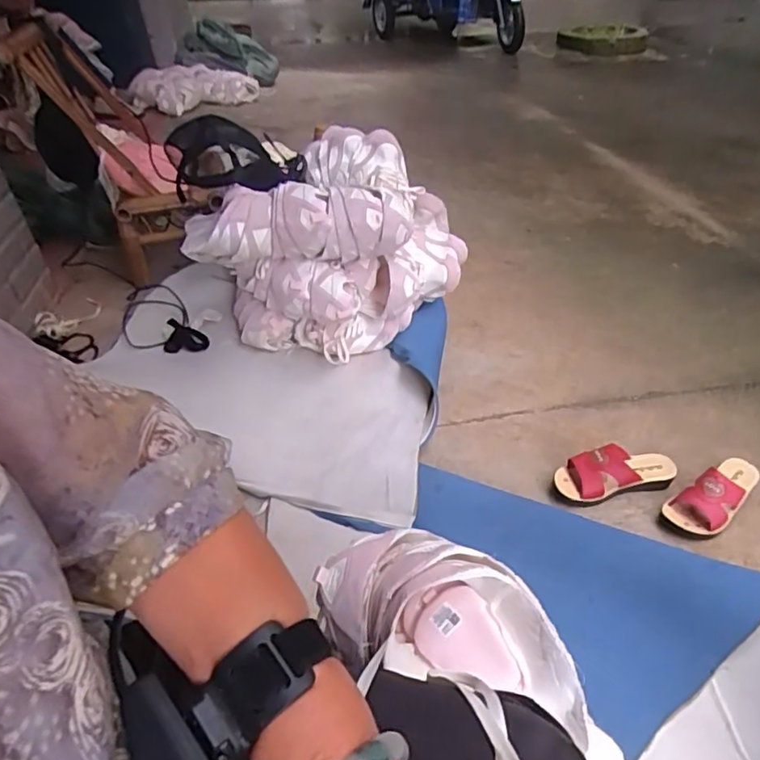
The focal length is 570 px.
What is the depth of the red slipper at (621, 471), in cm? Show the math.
Edge pixels: (552, 489), (673, 461)
True size across the view ≈ 22.1 cm
Apparent size = √((673 - 552)² + (489 - 461)²) = 124 px
Depth = focal length · true size / apparent size = 570 · 22.1 / 124 = 101.6 cm
